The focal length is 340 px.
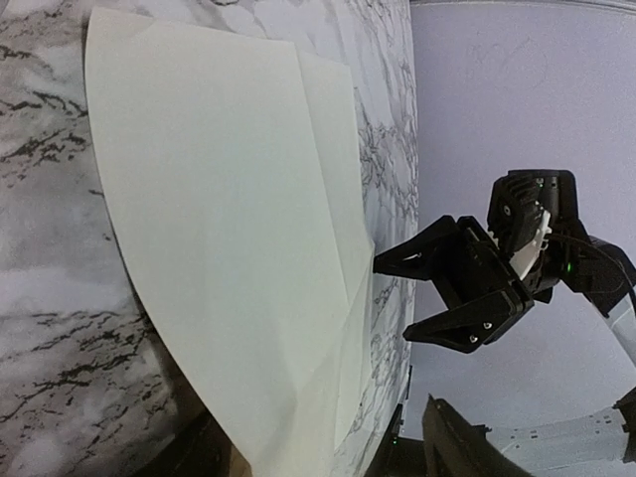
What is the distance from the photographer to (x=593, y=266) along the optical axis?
0.798 feet

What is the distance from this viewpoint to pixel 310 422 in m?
0.17

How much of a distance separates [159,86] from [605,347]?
72.3cm

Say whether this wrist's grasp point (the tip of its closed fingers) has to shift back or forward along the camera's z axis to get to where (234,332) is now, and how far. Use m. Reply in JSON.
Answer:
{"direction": "forward", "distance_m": 0.018}

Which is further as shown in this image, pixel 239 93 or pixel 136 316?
pixel 239 93

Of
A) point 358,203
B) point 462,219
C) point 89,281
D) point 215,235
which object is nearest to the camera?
point 89,281

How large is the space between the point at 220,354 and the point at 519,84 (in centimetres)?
62.0

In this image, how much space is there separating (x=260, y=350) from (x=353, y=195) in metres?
0.13

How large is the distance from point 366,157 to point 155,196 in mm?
189

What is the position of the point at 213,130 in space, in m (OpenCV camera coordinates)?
(-0.034, -0.035, 0.096)

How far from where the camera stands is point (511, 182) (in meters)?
0.19

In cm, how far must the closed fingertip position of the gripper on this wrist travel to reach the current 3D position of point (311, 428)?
9.7

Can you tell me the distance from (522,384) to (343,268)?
546 millimetres

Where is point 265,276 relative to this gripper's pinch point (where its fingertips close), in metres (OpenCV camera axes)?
(-0.024, -0.041, 0.036)

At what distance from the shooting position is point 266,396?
0.430ft

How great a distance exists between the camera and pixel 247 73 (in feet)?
0.36

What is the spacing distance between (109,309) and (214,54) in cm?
8.1

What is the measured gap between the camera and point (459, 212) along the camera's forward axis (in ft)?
1.78

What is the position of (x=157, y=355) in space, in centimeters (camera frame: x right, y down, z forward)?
(-4.5, 3.0, 8.0)

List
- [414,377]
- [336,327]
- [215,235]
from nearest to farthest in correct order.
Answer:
[215,235], [336,327], [414,377]

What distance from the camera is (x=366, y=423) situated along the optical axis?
0.29 metres

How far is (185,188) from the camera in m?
0.09

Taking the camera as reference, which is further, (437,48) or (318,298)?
(437,48)

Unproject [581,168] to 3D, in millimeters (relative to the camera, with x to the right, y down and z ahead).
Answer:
(442, -132, 450)

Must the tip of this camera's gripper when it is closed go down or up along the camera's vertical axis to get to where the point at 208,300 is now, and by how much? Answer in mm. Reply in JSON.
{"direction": "up", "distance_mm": 36}

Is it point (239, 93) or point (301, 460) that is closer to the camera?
point (239, 93)

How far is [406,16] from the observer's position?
435mm
